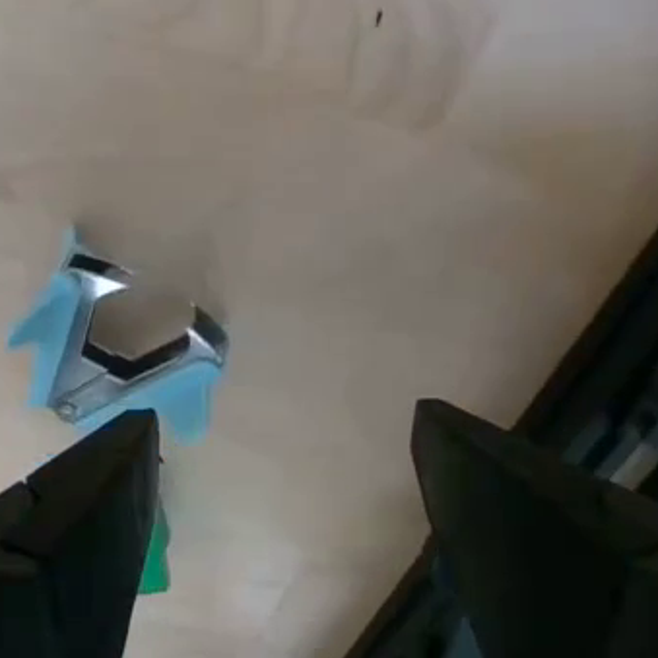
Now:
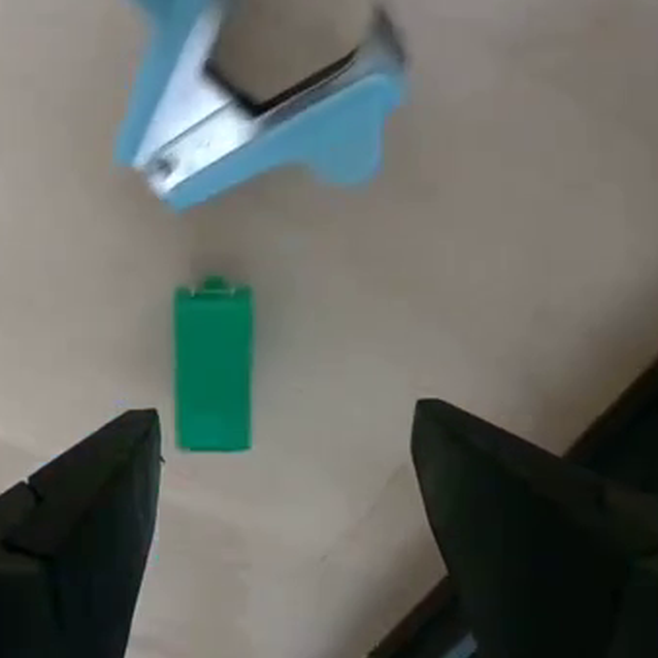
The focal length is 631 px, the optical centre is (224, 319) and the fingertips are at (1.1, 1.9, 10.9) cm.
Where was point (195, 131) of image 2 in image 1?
[86, 386]
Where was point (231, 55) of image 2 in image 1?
[103, 339]
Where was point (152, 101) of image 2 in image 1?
[53, 368]
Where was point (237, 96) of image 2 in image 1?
[110, 368]
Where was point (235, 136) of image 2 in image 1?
[115, 392]
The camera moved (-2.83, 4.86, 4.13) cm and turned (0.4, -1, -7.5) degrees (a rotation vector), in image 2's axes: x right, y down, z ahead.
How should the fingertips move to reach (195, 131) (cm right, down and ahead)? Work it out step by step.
Same point in image 1: (86, 386)
Lens distortion: small
Without the rotation = (86, 386) rotated by (-0.4, 1, 7.5) degrees = (90, 372)
Parallax in y = 372 - 131 = 241 px
Pixels from centre = 372 - 319 = 53 px
Depth = (focal length * move down - pixels from centre * move ahead) / parallax = (631 * 4.86 - 53 * 4.13) / 241 = (3066.66 - 218.89) / 241 = 2847.77 / 241 = 11.8 cm
Right of the camera = (x - centre x) * depth / focal length = (195 - 224) * 11.8 / 631 = -0.5 cm
Down from the camera = (y - centre y) * depth / focal length = (131 - 319) * 11.8 / 631 = -3.5 cm
Offset = (right, down, depth) - fingertips = (-0.5, -3.5, 11.8) - (1.1, 1.9, 10.9) = (-1.6, -5.4, 0.9) cm
If I closed now, would that point be between the fingertips? no
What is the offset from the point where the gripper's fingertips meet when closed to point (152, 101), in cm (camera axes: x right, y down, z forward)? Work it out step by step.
Same point in image 1: (53, 368)
Lens distortion: small
Without the rotation = (53, 368) rotated by (-0.4, 1, 7.5) degrees = (59, 350)
Parallax in y = 350 - 101 = 249 px
Pixels from centre = 350 - 319 = 31 px
Depth = (focal length * move down - pixels from centre * move ahead) / parallax = (631 * 4.86 - 31 * 4.13) / 249 = (3066.66 - 128.03) / 249 = 2938.63 / 249 = 11.8 cm
Right of the camera = (x - centre x) * depth / focal length = (152 - 224) * 11.8 / 631 = -1.3 cm
Down from the camera = (y - centre y) * depth / focal length = (101 - 319) * 11.8 / 631 = -4.1 cm
Offset = (right, down, depth) - fingertips = (-1.3, -4.1, 11.8) - (1.1, 1.9, 10.9) = (-2.4, -6.0, 0.9) cm
If I closed now, would that point be between the fingertips? no
